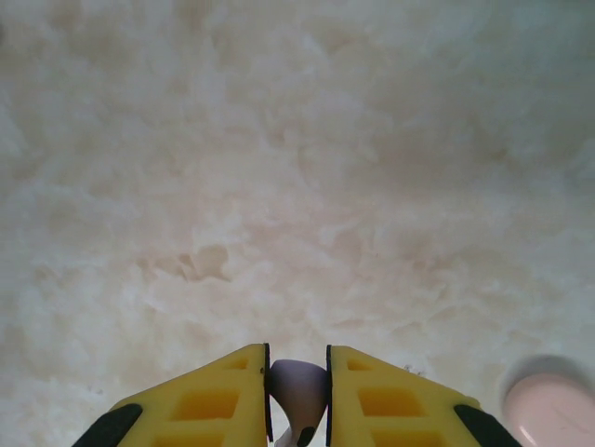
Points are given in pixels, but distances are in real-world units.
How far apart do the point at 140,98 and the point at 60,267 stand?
0.512ft

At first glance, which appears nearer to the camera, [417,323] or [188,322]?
[417,323]

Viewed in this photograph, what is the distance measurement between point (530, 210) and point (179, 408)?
9.55 inches

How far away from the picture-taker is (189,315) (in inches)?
10.67

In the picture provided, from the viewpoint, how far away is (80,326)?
0.289 m

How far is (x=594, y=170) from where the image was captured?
228 millimetres

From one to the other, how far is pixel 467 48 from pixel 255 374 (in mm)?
271

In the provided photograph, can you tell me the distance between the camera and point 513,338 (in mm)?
225

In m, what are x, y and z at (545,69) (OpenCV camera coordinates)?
(0.166, -0.106, 0.243)

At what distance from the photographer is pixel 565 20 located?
0.802 feet

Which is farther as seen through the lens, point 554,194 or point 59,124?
point 59,124

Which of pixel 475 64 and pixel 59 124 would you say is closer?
pixel 475 64

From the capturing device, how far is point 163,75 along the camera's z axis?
0.305 metres

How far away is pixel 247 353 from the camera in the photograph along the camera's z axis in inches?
3.33

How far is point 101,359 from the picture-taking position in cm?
28.1

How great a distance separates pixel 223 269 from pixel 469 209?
0.577 feet

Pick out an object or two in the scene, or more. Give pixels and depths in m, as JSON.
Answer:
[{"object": "lilac earbud", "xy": [299, 386], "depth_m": 0.090}, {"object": "disc", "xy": [553, 413], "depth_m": 0.199}]

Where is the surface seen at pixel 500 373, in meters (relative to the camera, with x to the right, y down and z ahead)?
(0.125, 0.090, 0.224)
